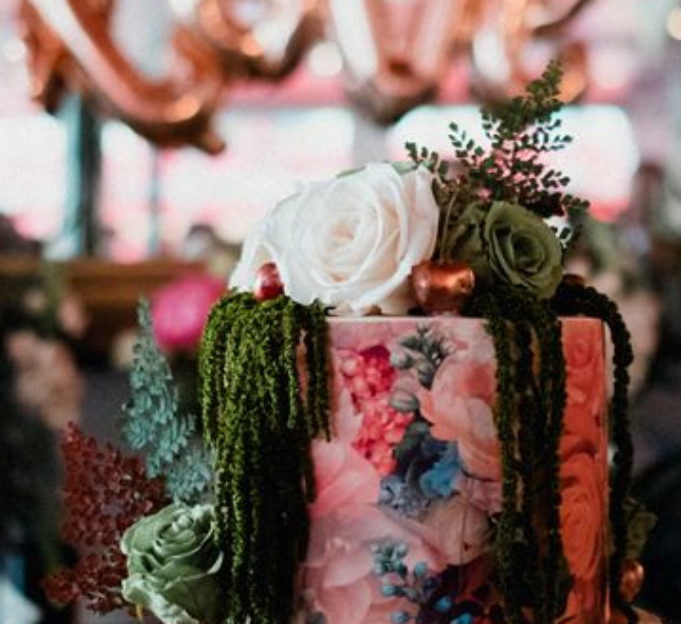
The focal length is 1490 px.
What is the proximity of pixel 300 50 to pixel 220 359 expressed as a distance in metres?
1.28

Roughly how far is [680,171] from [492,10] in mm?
356

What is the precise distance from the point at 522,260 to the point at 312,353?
0.47ft

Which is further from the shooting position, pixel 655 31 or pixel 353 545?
pixel 655 31

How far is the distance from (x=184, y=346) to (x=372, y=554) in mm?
1075

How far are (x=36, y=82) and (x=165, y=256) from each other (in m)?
0.30

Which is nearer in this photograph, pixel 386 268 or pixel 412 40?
pixel 386 268

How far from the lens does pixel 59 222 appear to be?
209 centimetres

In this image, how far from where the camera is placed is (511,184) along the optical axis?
934mm

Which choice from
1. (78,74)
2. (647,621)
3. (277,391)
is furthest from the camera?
(78,74)

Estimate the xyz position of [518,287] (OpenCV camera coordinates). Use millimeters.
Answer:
(104, -15, 879)

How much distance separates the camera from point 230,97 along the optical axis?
2.11 m

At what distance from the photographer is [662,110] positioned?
217 centimetres

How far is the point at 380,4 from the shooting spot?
209 cm

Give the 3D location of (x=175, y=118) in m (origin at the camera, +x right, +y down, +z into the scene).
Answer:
(-0.23, -0.27, 2.08)

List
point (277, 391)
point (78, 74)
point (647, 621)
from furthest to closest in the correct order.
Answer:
point (78, 74)
point (647, 621)
point (277, 391)

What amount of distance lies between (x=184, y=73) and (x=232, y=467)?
1.33 metres

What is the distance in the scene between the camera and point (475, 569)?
0.84 m

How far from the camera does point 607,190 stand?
2.15 metres

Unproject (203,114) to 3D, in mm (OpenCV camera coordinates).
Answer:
(-193, -278, 2092)

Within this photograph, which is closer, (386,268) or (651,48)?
(386,268)

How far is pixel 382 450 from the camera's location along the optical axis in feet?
2.73

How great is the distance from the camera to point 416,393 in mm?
831
